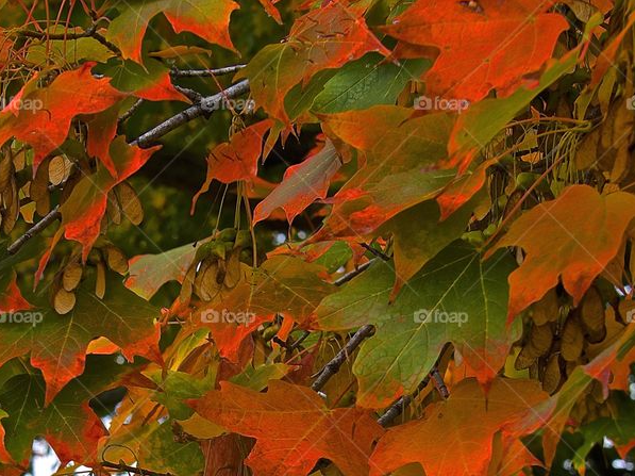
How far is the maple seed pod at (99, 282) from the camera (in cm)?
166.7
